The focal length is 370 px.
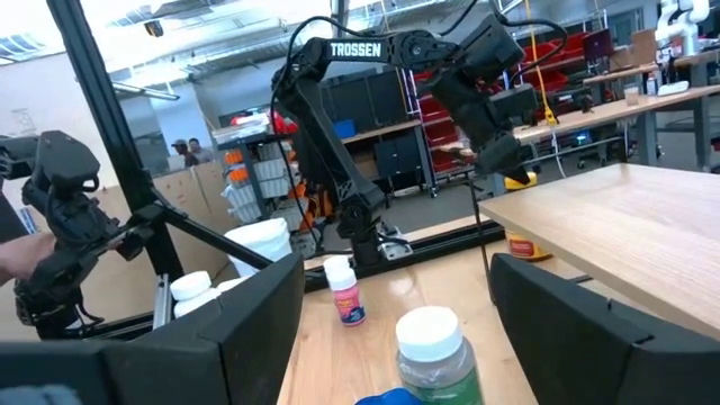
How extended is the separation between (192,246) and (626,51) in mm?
4370

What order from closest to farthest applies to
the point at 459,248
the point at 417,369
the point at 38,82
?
the point at 417,369, the point at 459,248, the point at 38,82

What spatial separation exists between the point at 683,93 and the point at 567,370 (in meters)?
3.298

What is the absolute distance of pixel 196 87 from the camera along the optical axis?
176.90 inches

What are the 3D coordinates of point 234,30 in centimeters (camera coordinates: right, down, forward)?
(-147.7, -202.0, 420.3)

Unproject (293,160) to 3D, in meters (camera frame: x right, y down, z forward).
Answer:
(-0.621, -0.401, 3.306)

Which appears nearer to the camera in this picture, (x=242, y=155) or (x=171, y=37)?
(x=242, y=155)

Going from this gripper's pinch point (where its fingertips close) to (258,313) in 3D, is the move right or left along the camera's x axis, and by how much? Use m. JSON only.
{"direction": "left", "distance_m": 0.031}

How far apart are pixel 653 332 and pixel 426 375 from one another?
23.1cm

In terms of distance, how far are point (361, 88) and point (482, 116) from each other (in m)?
3.856

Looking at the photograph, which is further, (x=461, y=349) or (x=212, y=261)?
(x=212, y=261)

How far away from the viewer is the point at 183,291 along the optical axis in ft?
1.610

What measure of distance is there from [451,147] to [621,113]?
111.6 cm

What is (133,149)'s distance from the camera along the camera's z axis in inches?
24.08

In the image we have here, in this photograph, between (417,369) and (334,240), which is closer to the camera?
(417,369)

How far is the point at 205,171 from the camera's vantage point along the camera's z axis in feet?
11.844

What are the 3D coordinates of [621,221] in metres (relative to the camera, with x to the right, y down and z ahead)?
(0.220, 0.014, 0.304)

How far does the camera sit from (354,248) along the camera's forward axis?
2.264ft

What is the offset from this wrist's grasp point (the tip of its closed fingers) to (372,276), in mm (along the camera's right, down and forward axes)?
(11, 116, 574)

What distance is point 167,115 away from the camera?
175.05 inches

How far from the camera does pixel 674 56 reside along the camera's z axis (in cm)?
260.1

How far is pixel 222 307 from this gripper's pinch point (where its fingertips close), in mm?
55

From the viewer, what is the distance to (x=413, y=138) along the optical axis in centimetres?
414.3

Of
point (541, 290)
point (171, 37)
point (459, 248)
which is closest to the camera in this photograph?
point (541, 290)

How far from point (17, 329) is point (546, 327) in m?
2.521

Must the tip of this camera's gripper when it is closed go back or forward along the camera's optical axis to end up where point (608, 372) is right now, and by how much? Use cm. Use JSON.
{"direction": "back", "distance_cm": 4.7}

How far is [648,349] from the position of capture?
55mm
